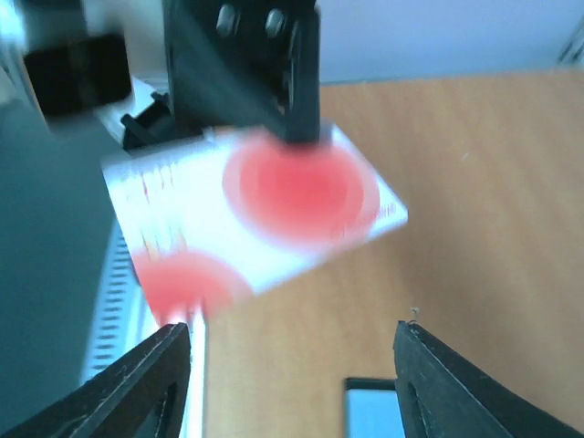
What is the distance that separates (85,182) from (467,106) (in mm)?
643

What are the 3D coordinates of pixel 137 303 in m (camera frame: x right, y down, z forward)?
(-0.184, 0.105, 0.432)

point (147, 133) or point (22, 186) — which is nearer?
point (147, 133)

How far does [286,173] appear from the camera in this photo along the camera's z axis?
0.121m

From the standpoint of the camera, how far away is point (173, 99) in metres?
0.178

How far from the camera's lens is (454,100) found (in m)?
0.632

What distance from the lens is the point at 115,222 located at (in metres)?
0.500

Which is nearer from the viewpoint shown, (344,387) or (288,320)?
(344,387)

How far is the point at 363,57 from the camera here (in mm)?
707

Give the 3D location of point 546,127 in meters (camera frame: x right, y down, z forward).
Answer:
(0.425, -0.147, 0.588)

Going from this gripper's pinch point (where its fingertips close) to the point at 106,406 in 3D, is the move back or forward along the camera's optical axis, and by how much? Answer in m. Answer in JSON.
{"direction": "back", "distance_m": 0.039}

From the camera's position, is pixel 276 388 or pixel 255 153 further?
pixel 276 388

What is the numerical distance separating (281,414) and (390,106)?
510 mm

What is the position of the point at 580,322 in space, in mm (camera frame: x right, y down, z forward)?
(334, 122, 407)

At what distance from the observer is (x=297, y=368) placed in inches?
15.28

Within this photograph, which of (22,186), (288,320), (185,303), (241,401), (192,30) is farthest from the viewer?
(22,186)

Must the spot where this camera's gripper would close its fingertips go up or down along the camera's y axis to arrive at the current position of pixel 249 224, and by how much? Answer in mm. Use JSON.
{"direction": "up", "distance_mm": 32}

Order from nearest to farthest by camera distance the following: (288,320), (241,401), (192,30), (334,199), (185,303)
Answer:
(185,303), (334,199), (192,30), (241,401), (288,320)

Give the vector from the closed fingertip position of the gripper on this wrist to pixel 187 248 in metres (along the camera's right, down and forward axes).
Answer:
(-0.029, -0.025, 0.005)

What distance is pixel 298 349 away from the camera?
40.0 centimetres

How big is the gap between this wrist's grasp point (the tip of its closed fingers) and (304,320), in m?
0.334

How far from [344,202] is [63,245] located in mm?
487

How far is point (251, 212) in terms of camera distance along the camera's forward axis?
11.0cm

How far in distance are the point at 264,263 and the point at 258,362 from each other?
0.327 metres

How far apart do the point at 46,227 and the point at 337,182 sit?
1.697ft

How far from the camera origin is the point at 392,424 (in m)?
0.350

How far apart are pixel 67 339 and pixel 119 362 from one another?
0.421 m
